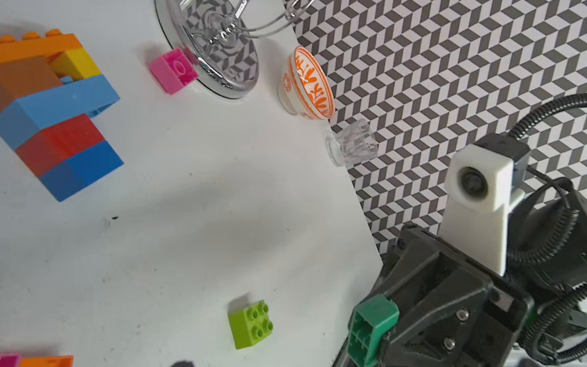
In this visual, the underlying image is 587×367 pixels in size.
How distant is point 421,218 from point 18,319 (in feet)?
2.228

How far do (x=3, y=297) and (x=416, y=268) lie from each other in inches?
9.31

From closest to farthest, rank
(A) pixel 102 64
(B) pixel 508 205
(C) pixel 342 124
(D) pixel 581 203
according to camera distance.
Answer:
(B) pixel 508 205, (D) pixel 581 203, (A) pixel 102 64, (C) pixel 342 124

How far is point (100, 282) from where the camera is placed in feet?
0.849

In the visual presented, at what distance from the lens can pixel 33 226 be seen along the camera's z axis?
0.780 feet

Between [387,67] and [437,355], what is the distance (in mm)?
622

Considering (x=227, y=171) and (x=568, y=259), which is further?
(x=227, y=171)

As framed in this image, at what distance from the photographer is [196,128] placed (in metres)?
0.388

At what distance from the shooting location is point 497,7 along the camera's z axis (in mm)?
595

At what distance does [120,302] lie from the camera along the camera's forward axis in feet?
0.869

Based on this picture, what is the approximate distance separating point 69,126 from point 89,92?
0.031 metres

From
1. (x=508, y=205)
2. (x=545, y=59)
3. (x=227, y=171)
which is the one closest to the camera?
(x=508, y=205)

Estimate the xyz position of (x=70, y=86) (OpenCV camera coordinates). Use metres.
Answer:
(-0.146, -0.061, 0.249)

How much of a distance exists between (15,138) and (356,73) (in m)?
0.633

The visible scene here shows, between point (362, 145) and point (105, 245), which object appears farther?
point (362, 145)

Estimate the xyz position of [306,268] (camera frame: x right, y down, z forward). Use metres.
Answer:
(0.023, 0.109, 0.472)

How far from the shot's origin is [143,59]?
35.6 cm

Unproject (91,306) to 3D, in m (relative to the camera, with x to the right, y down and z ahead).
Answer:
(-0.131, 0.076, 0.249)

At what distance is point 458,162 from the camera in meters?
0.197

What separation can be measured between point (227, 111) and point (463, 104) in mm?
480

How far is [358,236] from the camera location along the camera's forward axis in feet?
2.227

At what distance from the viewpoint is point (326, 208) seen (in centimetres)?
59.2

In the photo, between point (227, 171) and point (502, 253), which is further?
point (227, 171)
